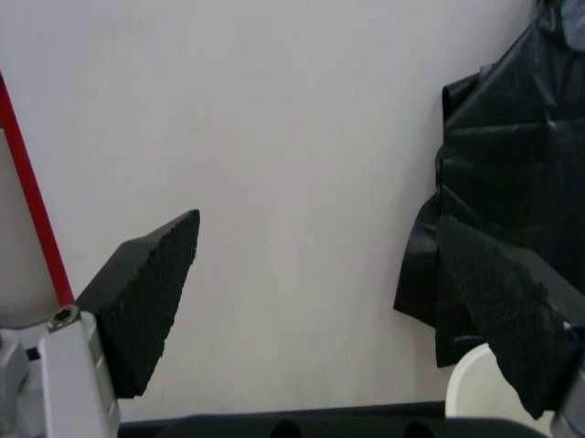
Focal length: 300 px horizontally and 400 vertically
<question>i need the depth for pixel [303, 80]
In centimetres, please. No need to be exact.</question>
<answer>40 cm</answer>
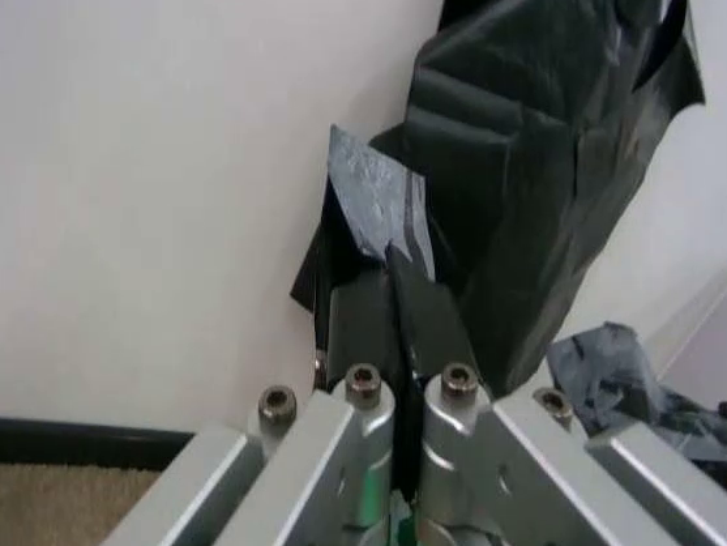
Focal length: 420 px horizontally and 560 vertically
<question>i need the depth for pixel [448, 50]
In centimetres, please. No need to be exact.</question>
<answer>31 cm</answer>
